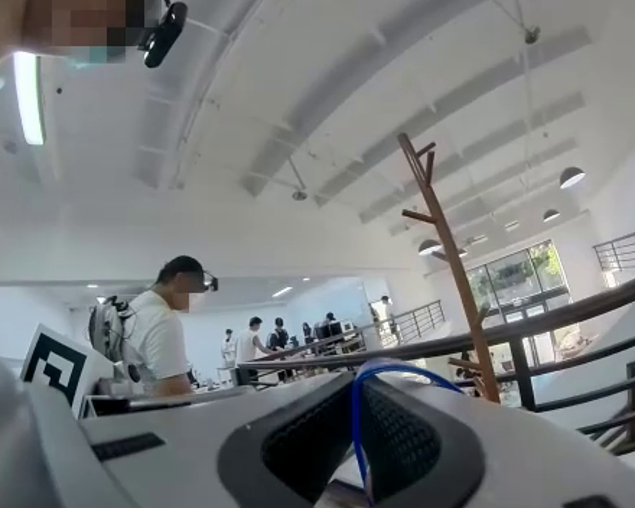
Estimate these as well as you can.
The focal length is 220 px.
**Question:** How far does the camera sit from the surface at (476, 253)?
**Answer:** Roughly 573.9 centimetres.

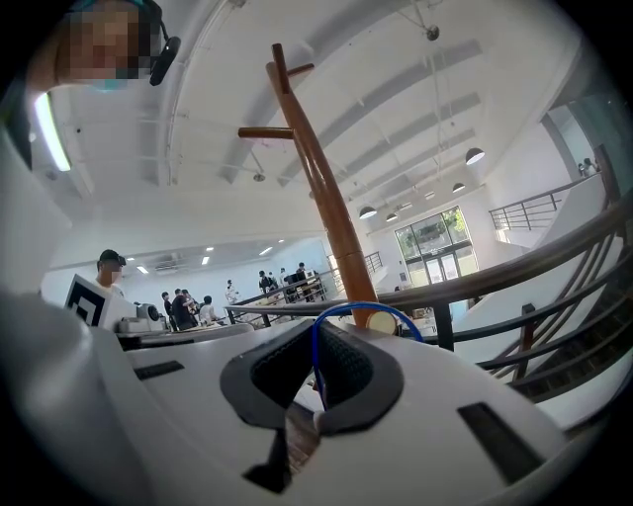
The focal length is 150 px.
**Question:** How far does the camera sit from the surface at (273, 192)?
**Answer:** Roughly 413.1 centimetres.

